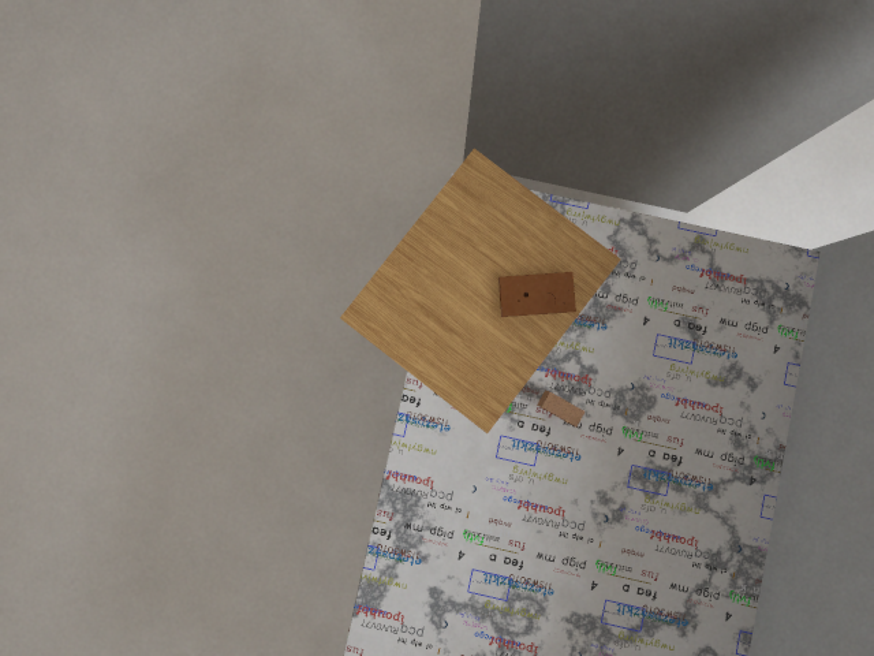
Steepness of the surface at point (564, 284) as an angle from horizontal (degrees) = 1 deg
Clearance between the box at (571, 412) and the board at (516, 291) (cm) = 15.0 centimetres
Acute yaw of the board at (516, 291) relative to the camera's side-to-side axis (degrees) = 4 deg
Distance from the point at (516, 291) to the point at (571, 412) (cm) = 25.3 centimetres
